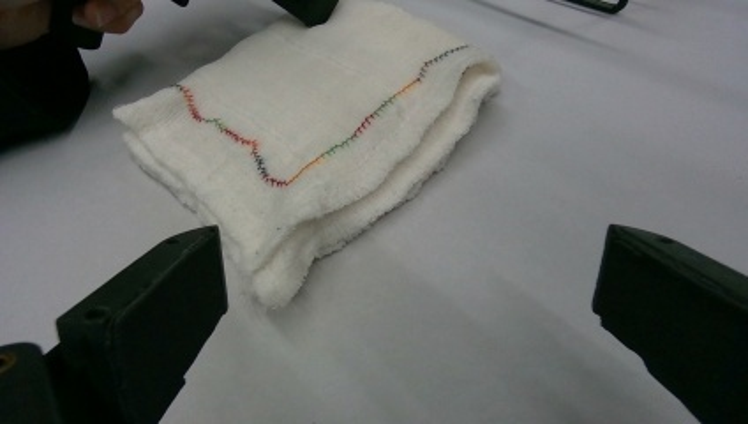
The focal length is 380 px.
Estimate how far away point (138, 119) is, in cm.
18.3
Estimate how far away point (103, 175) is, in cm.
19.6
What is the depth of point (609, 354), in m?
0.114
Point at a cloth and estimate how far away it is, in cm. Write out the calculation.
Position in the image: (304, 131)
Opposite edges: (195, 210), (426, 21)
Size in the image = sqrt((426 - 195)^2 + (210 - 21)^2) = 298 px
Physical size ≈ 14.1 cm
Depth = focal length * physical size / size in the image = 380 * 14.1 / 298 = 18.0 cm
